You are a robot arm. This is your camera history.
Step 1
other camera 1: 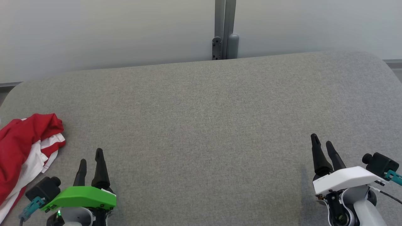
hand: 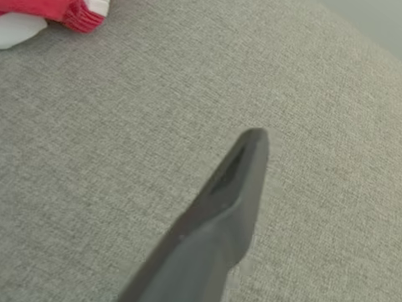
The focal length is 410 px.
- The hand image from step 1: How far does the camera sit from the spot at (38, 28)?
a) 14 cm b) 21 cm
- b) 21 cm
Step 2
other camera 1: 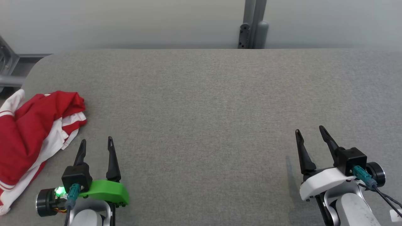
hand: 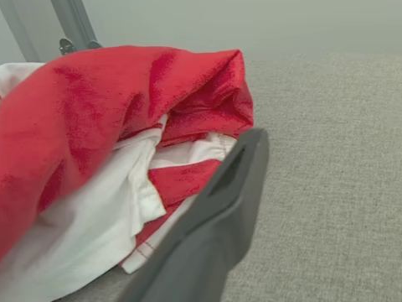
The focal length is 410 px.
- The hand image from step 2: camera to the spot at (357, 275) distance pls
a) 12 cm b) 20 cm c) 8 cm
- b) 20 cm
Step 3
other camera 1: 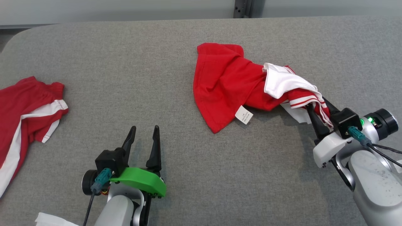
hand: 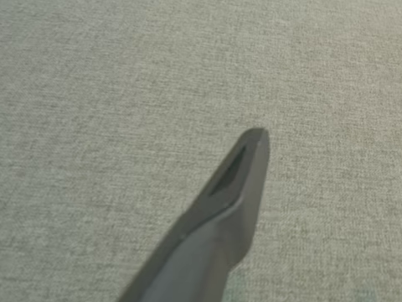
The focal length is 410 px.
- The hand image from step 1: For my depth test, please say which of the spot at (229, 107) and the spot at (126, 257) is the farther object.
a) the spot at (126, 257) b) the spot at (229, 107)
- b) the spot at (229, 107)
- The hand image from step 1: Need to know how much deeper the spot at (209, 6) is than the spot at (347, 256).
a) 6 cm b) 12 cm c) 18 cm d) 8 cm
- d) 8 cm
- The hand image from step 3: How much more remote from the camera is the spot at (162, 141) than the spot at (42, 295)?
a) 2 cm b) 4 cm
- b) 4 cm
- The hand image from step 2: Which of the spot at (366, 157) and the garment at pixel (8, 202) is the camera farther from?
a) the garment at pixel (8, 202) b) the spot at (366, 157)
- b) the spot at (366, 157)
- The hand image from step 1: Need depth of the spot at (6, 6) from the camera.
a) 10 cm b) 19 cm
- b) 19 cm
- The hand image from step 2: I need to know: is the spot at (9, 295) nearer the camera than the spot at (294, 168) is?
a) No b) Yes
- b) Yes
